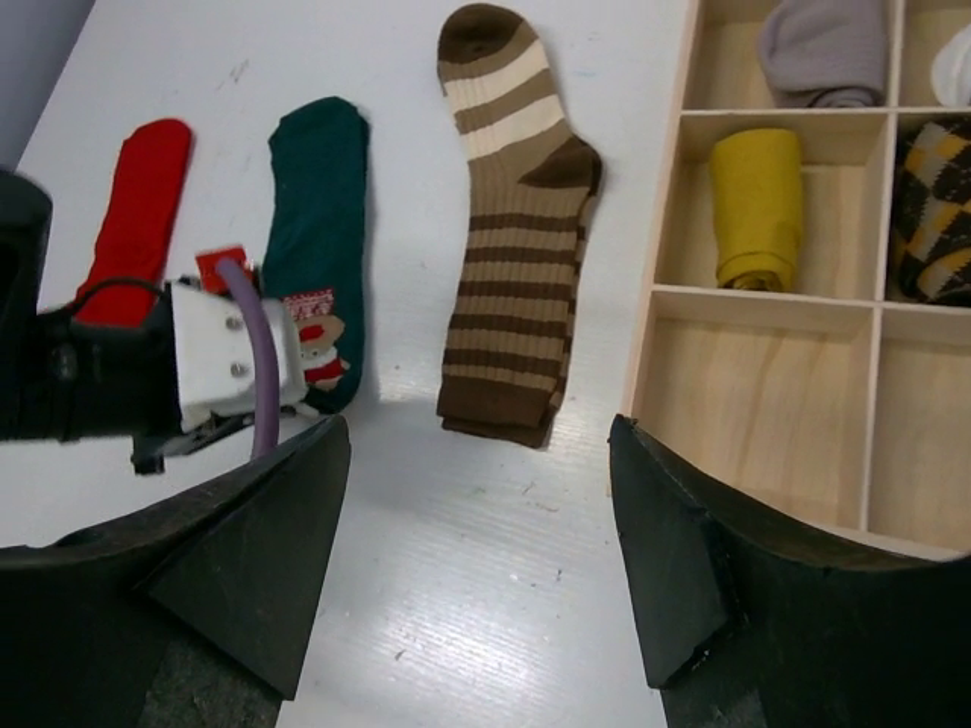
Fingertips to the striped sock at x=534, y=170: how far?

29.8 cm

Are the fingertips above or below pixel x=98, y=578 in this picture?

above

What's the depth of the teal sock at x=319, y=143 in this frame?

47.0 cm

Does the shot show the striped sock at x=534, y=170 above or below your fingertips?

above

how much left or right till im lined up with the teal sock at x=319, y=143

left 13.9 cm

